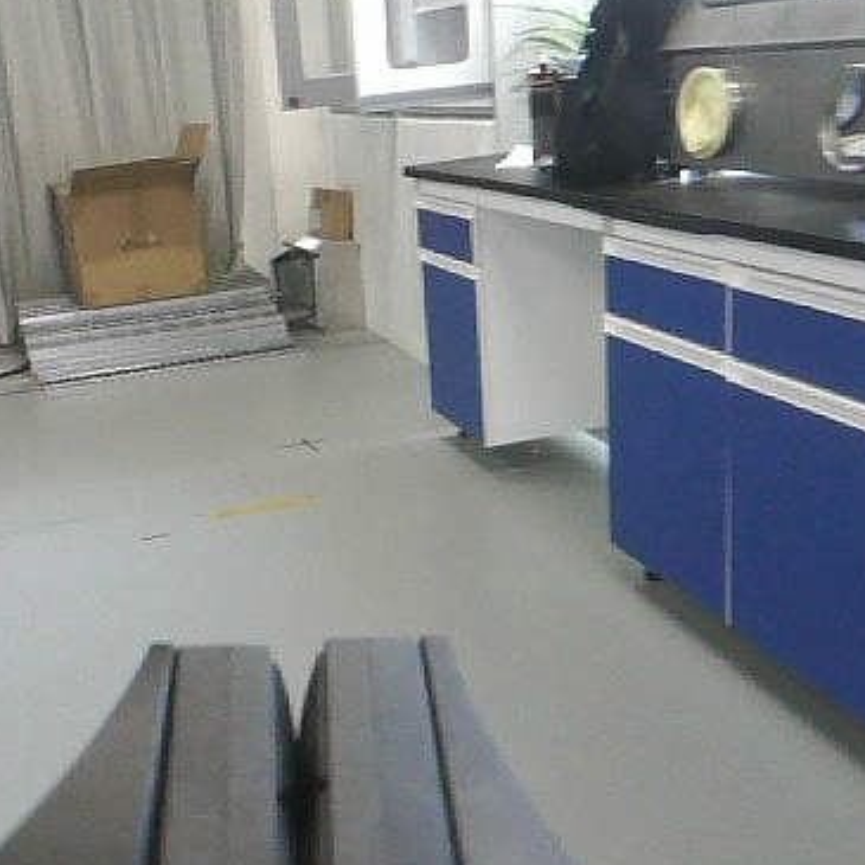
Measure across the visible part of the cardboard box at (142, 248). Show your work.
Actual span ≈ 54.1 cm
Opposite edges: (130, 161), (150, 300)
Span in the image = √((150 - 130)² + (300 - 161)²) = 140 px
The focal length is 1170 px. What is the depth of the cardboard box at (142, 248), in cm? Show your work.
Depth = focal length · actual span / span in the image = 1170 · 54.1 / 140 = 452.1 cm
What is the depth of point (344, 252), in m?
4.717
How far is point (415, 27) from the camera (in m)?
3.148
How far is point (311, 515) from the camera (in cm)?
282.1
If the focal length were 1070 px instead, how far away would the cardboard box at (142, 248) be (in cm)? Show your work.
Depth = focal length · actual span / span in the image = 1070 · 54.1 / 140 = 413.5 cm
